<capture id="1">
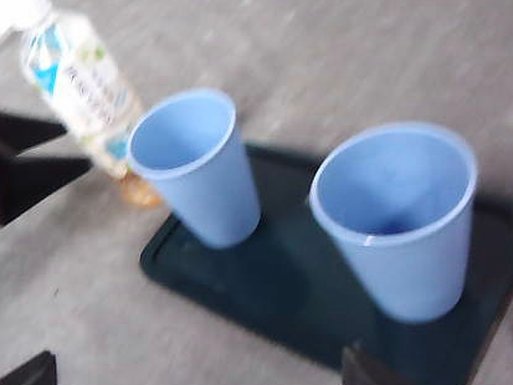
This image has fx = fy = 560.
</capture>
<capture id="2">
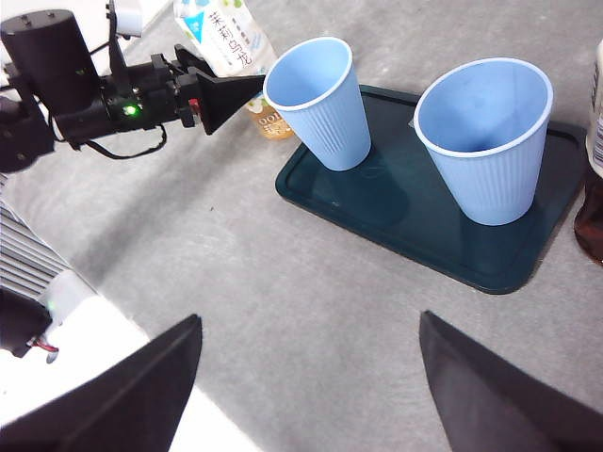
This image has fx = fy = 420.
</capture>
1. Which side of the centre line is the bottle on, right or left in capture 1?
left
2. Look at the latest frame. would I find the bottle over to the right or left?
right
